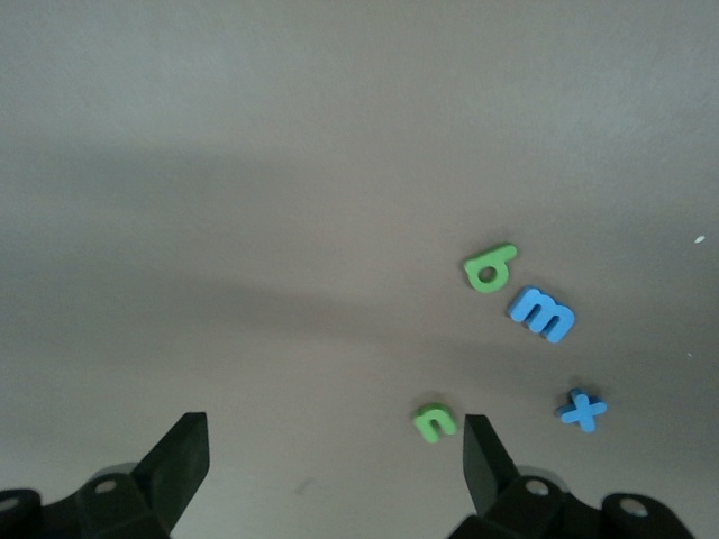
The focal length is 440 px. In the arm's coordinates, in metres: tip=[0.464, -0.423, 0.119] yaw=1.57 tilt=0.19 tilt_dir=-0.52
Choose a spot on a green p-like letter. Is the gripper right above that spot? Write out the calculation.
Green p-like letter: pixel (495, 258)
Where the gripper would land: (365, 318)
Offset right in the image ~ 0.081 m
Offset up in the image ~ 0.043 m
Image right, in the arm's axes = (cos(yaw), sin(yaw)) = (cos(1.57), sin(1.57)) = (0.001, 1.000)
Image up, in the arm's axes = (-sin(yaw), cos(yaw)) = (-1.000, 0.001)
Move = offset right * image right + offset up * image up = 0.081 * (0.001, 1.000) + 0.043 * (-1.000, 0.001) = (-0.043, 0.081) m
Goal = tip + move = (0.464, -0.423) + (-0.043, 0.081) = (0.421, -0.342) m
Length of the move = sqrt((-0.043)**2 + 0.081**2) = 0.092 m
Lined up (within 0.02 m)? 0.092 >= 0.02, so no
